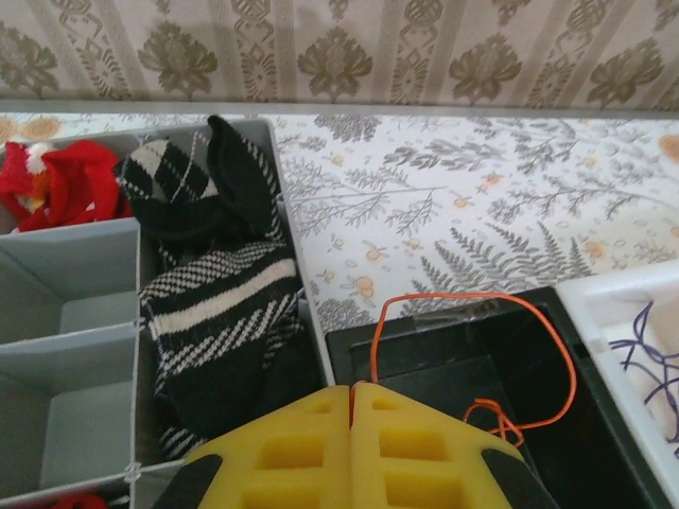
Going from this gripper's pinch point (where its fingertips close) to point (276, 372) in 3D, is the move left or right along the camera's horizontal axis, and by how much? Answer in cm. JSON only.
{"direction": "left", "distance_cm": 3.1}

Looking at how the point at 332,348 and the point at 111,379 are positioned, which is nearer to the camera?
the point at 332,348

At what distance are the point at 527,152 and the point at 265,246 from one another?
270 millimetres

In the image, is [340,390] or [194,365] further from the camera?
[194,365]

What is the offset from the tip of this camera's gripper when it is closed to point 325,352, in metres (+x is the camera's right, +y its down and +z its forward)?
(-0.010, 0.009, 0.090)

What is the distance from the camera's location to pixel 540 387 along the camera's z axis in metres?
0.218

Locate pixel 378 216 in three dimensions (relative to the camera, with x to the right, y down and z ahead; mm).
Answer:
(27, -30, 322)

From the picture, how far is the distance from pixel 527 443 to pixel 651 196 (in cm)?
25.0

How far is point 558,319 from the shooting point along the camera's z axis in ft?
0.656

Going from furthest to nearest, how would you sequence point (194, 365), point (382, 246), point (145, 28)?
point (145, 28) → point (382, 246) → point (194, 365)

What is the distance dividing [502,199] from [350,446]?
1.022ft

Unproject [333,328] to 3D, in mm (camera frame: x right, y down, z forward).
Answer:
(-6, 48, 274)

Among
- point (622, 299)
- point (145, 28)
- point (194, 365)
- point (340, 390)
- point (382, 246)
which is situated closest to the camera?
point (340, 390)

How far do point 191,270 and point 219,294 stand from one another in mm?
19

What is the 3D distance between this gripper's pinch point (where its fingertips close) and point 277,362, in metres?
0.096

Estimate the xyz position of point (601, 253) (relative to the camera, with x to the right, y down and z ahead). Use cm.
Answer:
(19.9, -0.1, 31.6)

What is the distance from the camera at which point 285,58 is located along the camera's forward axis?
0.373 meters

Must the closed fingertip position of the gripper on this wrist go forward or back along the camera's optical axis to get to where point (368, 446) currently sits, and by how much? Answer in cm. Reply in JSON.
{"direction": "back", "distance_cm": 2.8}

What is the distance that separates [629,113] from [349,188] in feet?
1.016

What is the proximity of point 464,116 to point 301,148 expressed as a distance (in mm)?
160

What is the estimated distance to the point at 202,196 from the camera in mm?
237

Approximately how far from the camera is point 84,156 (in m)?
0.230

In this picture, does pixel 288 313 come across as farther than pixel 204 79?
No

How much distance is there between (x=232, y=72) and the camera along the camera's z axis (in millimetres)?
382

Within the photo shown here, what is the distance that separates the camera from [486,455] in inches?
2.42

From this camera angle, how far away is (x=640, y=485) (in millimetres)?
165

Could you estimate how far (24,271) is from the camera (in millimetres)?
221
